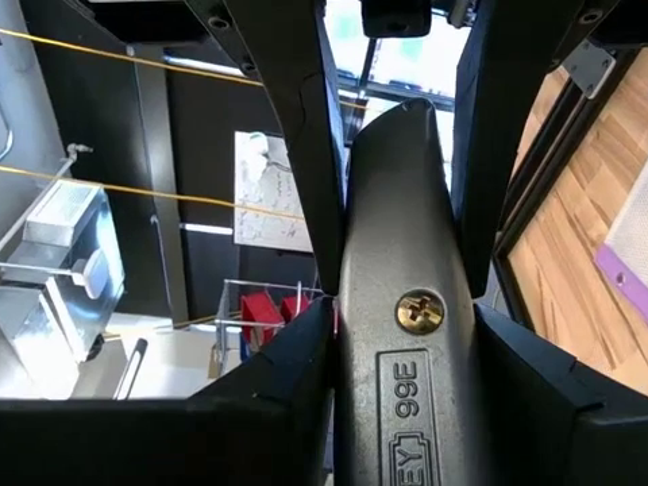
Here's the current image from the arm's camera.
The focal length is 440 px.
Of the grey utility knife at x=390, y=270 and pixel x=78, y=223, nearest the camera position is the grey utility knife at x=390, y=270.
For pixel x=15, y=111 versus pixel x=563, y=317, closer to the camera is pixel x=563, y=317.
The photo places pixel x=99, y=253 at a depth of 3.68 m.
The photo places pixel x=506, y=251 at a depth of 0.70 m.
